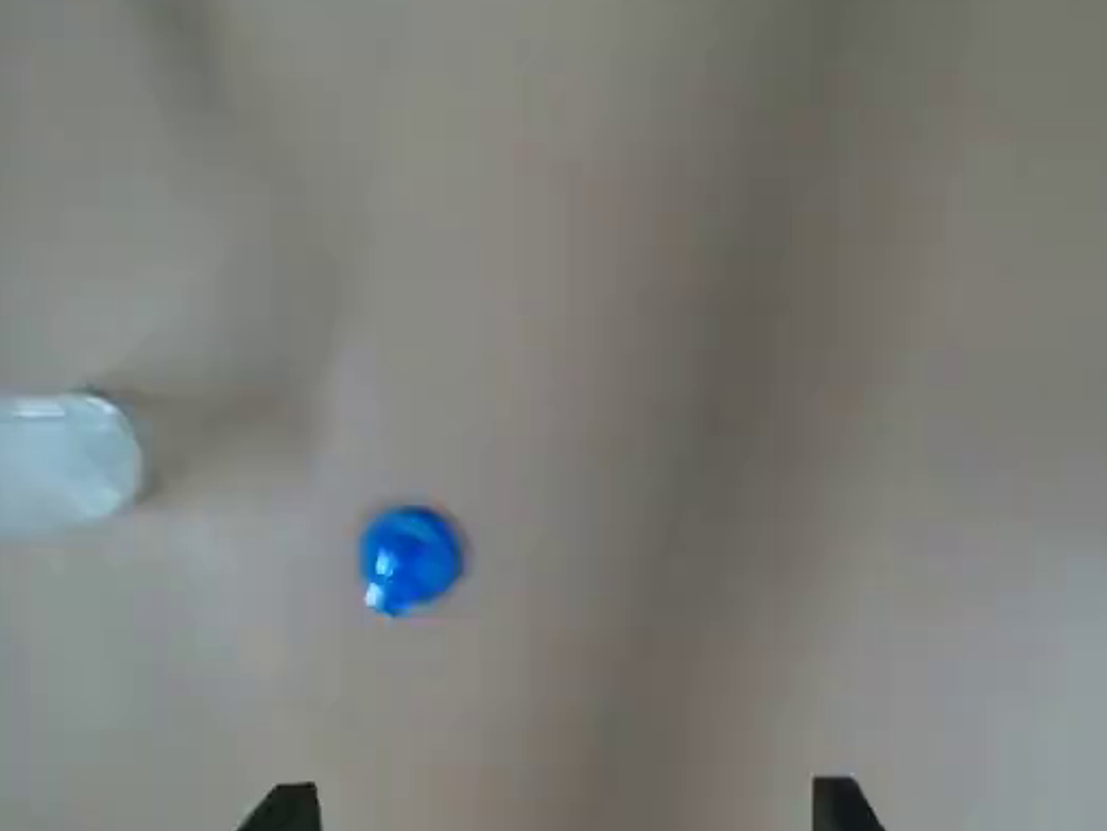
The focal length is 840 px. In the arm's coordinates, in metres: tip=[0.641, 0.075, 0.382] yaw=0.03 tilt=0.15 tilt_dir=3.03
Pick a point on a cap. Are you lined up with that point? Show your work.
Cap: pixel (411, 560)
Where the gripper would land: (698, 523)
Gap right in the picture ≈ -0.184 m
Gap up in the picture ≈ -0.024 m
Picture right, in the arm's axes = (cos(yaw), sin(yaw)) = (cos(0.03), sin(0.03)) = (1.000, 0.030)
Picture up, in the arm's axes = (-sin(yaw), cos(yaw)) = (-0.030, 1.000)
Move = gap right · picture right + gap up · picture up = -0.184 · (1.000, 0.030) + (-0.024) · (-0.030, 1.000) = (-0.183, -0.030) m
New position = tip + move = (0.641, 0.075) + (-0.183, -0.030) = (0.458, 0.045) m
Distance to move = √((-0.183)² + (-0.030)²) = 0.185 m
Lined up (within 0.02 m)? 0.185 ≥ 0.02, so no
